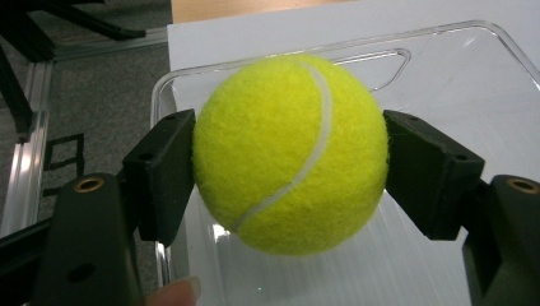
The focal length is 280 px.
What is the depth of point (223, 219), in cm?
9.3
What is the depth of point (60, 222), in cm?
6.1
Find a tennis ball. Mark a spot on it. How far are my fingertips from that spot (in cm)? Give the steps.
Where the fingertips would meet: at (282, 141), depth ≈ 10.8 cm
Tennis ball: at (291, 137), depth ≈ 8.0 cm
Ahead = object depth - fingertip depth = 8.0 - 10.8 = -2.8 cm
Right of the fingertips ≈ 0.1 cm
Down from the fingertips ≈ 0.0 cm
Straight-line distance = √(ahead² + right² + down²) = √((-2.8)² + 0.1² + 0.0²) = 2.8 cm
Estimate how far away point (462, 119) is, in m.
0.193
